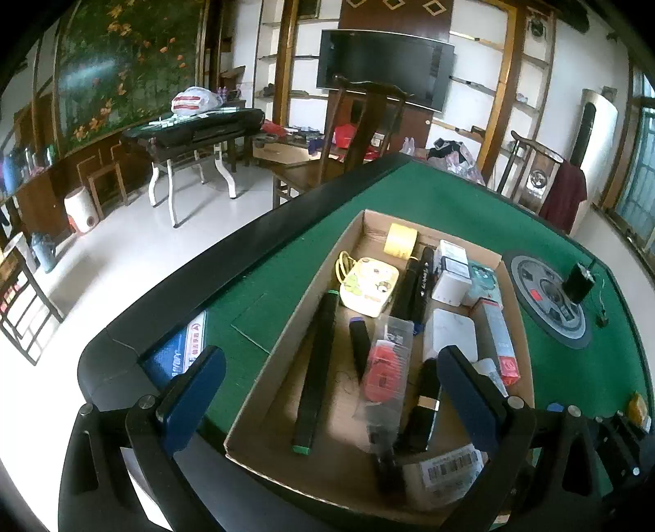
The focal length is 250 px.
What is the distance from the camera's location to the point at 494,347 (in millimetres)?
177

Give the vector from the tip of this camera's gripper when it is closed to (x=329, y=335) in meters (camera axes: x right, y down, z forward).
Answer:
(0.001, 0.010, 0.063)

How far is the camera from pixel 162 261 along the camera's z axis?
48.45 inches

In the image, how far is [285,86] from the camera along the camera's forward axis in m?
2.066

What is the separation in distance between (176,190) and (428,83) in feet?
7.684

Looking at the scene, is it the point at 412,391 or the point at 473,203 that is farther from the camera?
the point at 473,203

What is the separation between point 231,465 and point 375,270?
0.676 ft

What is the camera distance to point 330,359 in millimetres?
187

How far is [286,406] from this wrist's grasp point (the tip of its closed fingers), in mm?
65

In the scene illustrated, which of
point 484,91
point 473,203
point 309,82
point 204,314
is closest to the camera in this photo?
point 204,314

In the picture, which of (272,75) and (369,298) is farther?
(272,75)

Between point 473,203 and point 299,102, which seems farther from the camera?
point 299,102

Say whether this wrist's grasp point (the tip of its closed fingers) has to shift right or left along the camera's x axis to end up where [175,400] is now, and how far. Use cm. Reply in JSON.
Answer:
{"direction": "left", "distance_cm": 4.9}

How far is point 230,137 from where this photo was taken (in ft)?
4.378

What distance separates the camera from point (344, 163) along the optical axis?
3.218 ft

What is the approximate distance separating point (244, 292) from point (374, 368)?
140 millimetres

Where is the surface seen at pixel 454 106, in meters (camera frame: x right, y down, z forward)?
(1.054, -1.442, 1.556)

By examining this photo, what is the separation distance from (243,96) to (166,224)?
2.008m

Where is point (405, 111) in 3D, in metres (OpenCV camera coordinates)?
(0.676, -1.452, 1.782)

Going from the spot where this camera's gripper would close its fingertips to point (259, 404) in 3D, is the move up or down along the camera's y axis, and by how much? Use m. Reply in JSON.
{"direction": "down", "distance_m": 0.043}

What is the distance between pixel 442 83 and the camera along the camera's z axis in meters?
1.418

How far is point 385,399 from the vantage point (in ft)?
0.464

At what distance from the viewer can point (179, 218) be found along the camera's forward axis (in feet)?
5.116

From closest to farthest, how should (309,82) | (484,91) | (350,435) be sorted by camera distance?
1. (350,435)
2. (484,91)
3. (309,82)

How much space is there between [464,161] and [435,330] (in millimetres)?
1814

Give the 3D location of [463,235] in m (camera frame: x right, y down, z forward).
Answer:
(0.223, -0.070, 0.370)

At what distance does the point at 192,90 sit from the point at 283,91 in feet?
4.138
